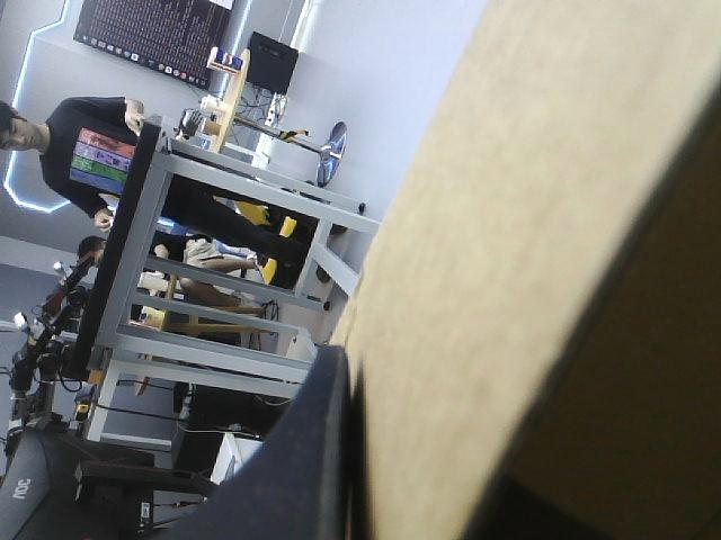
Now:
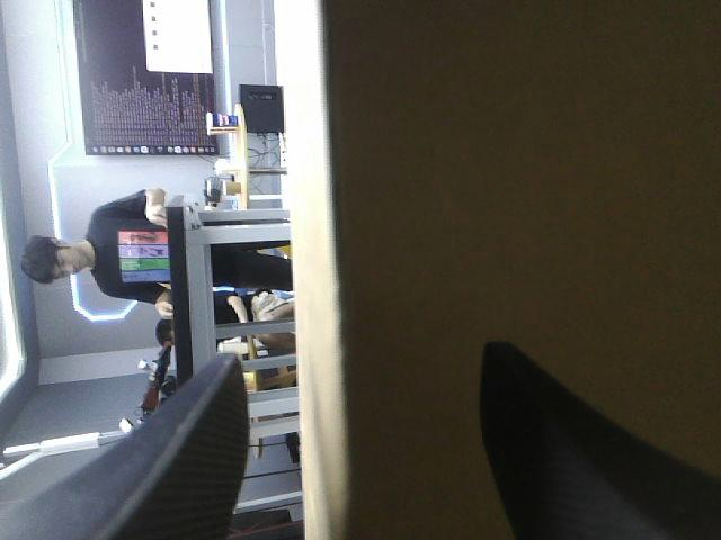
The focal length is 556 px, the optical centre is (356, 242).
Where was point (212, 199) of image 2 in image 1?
[186, 131]
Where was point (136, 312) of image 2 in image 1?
[64, 212]
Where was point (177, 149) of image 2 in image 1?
[168, 69]
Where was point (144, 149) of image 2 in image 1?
[135, 56]
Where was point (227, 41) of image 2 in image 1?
out of view
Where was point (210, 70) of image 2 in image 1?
[229, 6]
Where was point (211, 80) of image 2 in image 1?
[227, 16]
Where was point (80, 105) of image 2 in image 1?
out of view
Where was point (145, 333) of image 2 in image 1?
[67, 236]
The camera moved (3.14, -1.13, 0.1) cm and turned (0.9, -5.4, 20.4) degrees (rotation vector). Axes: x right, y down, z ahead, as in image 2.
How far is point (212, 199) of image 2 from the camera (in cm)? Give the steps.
In image 1: (186, 131)
Lens distortion: small
Without the rotation = (186, 131) rotated by (-0.9, 5.4, -20.4) degrees = (216, 198)
Parallax in x = 216 - 212 = 4 px, too small to triangulate
Depth ≈ 491.1 cm
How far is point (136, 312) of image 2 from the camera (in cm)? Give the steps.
In image 1: (64, 212)
Lens distortion: small
Without the rotation = (64, 212) rotated by (-0.9, 5.4, -20.4) degrees = (136, 312)
Parallax in x = 136 - 136 = 0 px, too small to triangulate
Depth ≈ 537.7 cm
